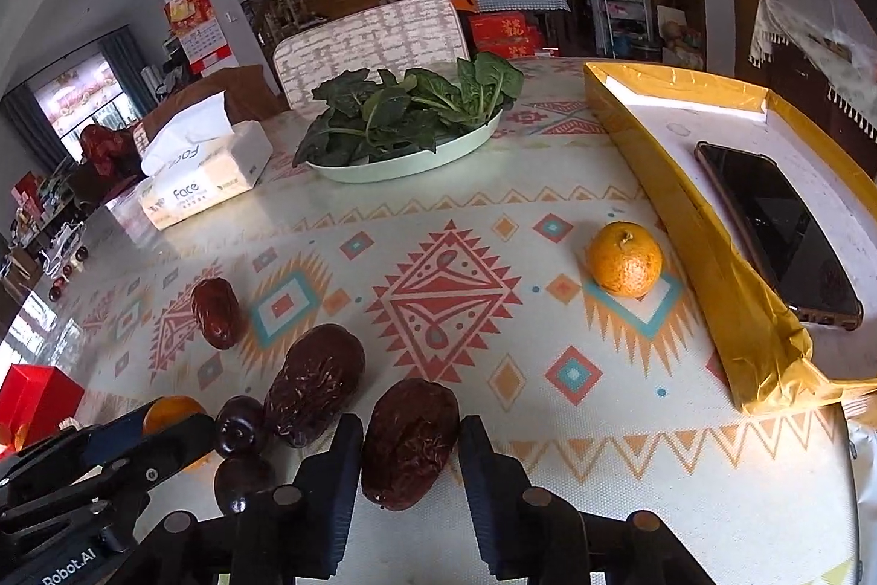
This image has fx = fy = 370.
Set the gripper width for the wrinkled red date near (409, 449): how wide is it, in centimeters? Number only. 2.8
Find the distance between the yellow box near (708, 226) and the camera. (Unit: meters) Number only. 0.105
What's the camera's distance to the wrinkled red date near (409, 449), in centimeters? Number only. 10.9
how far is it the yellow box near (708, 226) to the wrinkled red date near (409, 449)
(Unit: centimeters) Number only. 13.9
